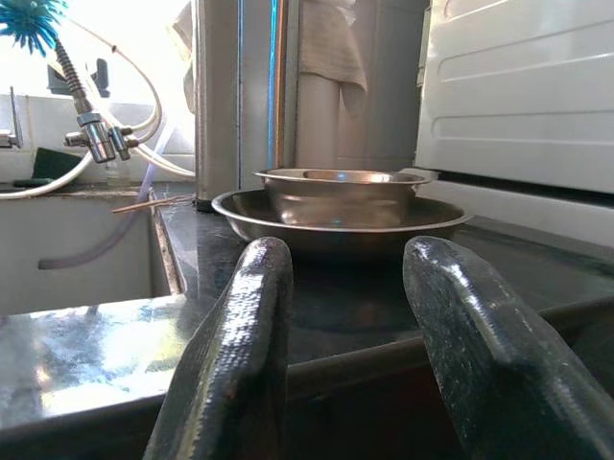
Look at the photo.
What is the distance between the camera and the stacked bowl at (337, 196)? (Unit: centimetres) around 28.7 cm
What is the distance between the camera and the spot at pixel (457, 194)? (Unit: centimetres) around 55.8 cm
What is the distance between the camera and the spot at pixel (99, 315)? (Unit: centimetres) around 18.2 cm
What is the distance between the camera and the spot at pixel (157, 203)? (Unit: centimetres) around 44.8 cm
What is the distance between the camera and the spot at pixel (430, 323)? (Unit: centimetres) around 8.6 cm
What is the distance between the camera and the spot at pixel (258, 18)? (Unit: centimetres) around 37.7 cm
